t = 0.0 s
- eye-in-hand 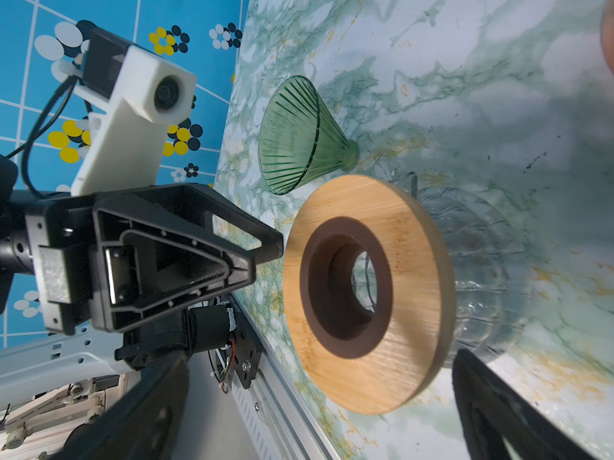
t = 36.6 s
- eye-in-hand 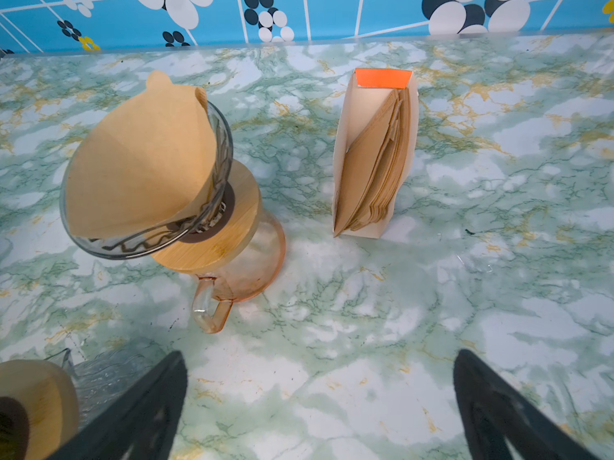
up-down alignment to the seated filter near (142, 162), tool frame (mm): up: 28
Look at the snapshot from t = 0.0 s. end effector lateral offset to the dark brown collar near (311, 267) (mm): left: 2
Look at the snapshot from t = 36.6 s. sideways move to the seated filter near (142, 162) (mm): left: 126
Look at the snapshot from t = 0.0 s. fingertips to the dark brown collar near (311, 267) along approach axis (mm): 57
